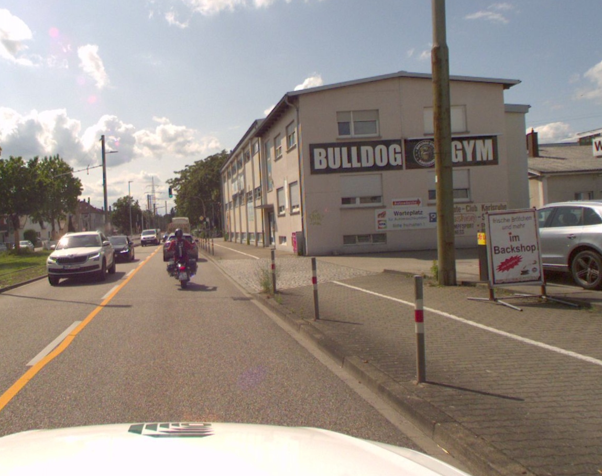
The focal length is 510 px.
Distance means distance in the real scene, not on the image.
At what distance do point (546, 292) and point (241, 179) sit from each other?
1420 inches

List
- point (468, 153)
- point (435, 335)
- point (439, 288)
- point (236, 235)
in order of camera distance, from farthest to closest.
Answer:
1. point (236, 235)
2. point (468, 153)
3. point (439, 288)
4. point (435, 335)

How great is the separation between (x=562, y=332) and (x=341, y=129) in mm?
18750

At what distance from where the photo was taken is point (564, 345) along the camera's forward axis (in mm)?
6524

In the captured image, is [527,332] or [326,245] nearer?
[527,332]

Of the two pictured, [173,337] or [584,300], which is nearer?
[173,337]

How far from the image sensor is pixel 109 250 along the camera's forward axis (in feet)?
55.6

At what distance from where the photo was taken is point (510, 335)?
7.09 metres

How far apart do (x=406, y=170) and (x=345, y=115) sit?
12.4 feet

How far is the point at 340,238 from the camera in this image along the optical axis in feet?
81.5

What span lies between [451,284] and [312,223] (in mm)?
13046

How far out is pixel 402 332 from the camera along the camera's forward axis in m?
7.27

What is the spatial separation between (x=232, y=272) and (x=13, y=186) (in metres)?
33.2

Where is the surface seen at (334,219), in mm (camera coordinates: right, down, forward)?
(1266, -843, 24711)

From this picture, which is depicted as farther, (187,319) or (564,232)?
(564,232)

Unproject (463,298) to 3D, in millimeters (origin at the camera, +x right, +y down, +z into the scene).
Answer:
(2700, 1043, 10148)

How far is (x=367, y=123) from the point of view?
25.2 m

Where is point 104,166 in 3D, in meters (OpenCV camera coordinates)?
(-16.89, -6.08, 41.13)

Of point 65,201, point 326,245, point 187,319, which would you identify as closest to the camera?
point 187,319

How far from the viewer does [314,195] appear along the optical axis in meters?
24.5

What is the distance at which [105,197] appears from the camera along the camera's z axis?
135 feet

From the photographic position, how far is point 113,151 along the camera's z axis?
41319mm

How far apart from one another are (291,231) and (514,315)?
19.4m
